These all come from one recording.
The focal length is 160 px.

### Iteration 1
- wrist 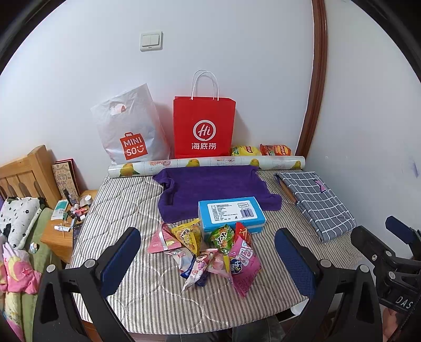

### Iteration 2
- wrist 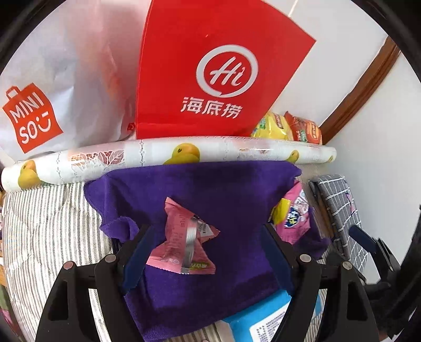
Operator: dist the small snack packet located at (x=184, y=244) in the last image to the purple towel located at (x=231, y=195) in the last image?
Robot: 5.3 in.
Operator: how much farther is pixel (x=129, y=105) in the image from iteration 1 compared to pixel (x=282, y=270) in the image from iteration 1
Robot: 4.5 in.
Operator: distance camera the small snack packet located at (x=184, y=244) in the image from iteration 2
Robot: 5.9 in.
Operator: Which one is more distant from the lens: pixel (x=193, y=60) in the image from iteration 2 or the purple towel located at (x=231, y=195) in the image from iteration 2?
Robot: The purple towel located at (x=231, y=195) in the image from iteration 2.
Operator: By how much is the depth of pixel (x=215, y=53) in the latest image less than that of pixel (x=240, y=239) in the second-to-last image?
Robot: 6.4 in.
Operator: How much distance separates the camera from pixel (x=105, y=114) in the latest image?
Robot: 6.9 in.
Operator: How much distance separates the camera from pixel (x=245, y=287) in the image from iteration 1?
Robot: 10.3 in.
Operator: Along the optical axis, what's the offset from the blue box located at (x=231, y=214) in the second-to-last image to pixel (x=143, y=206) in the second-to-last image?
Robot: 3.2 in.
